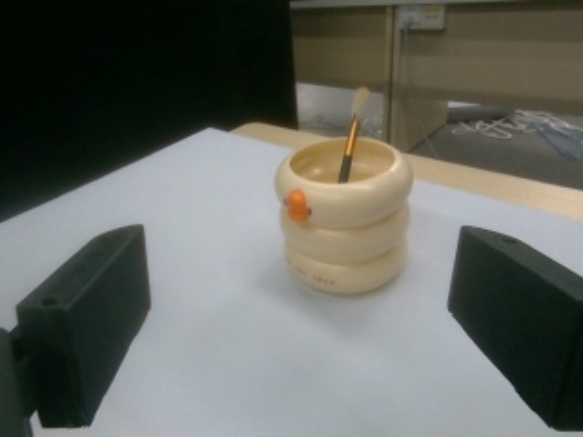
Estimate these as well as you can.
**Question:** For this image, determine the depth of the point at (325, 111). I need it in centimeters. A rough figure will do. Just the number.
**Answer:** 270

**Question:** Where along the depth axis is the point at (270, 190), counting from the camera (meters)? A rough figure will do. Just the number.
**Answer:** 0.48

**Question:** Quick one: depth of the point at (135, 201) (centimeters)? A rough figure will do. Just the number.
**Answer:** 49

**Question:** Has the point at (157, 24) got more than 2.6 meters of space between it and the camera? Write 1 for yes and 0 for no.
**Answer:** 0

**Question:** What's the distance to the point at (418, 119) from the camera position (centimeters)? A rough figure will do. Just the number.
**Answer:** 212

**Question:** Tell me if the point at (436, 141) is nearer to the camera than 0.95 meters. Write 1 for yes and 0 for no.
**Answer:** 0

